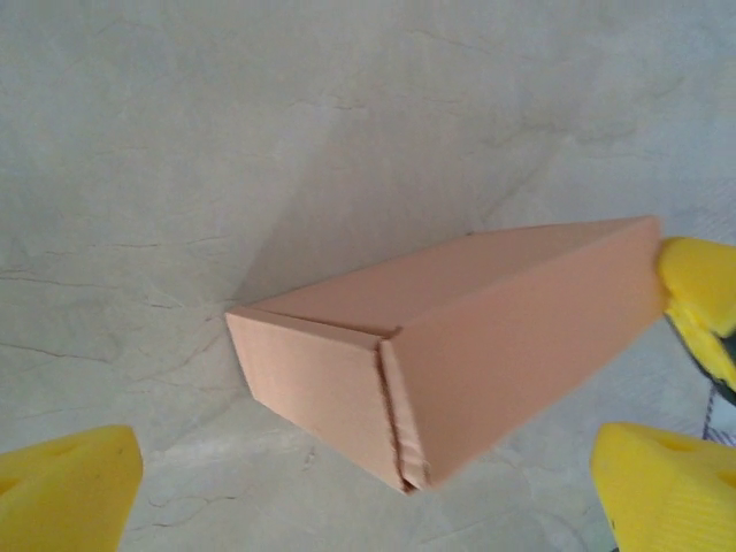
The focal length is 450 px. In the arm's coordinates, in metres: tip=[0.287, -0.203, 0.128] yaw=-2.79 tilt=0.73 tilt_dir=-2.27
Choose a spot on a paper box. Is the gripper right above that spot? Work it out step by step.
Paper box: pixel (412, 359)
Spot straight below the gripper: (194, 342)
Error right in the image ≈ 0.018 m
Error up in the image ≈ 0.015 m (measured parallel to the ground, though from here the point appears below the landing spot)
Image right, in the arm's axes = (cos(yaw), sin(yaw)) = (cos(-2.79), sin(-2.79)) = (-0.939, -0.344)
Image up, in the arm's axes = (-sin(yaw), cos(yaw)) = (0.344, -0.939)
Move = error right × image right + error up × image up = 0.018 × (-0.939, -0.344) + 0.015 × (0.344, -0.939) = (-0.012, -0.020) m
Goal = tip + move = (0.287, -0.203) + (-0.012, -0.020) = (0.275, -0.223) m
Length of the move = √((-0.012)² + (-0.020)²) = 0.023 m
Lined up (within 0.02 m)? 0.023 ≥ 0.02, so no
